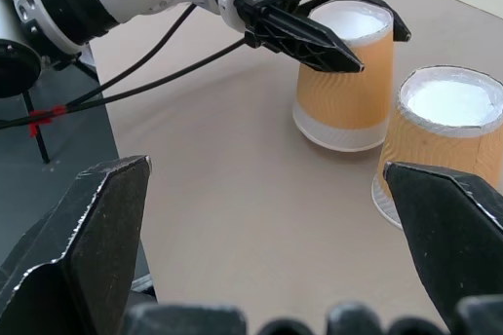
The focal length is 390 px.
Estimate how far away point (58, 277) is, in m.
0.06
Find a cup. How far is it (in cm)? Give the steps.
Pixel: (340, 110)
Edges: (335, 149), (359, 1)
Size in pixels = sqrt((359 - 335)^2 + (149 - 1)^2) = 150 px
Physical size: about 10.3 cm
Distance from the camera = focal length * physical size / size in pixels = 390 * 10.3 / 150 = 26.8 cm
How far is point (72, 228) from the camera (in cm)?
6.1
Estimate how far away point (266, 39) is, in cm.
26.6
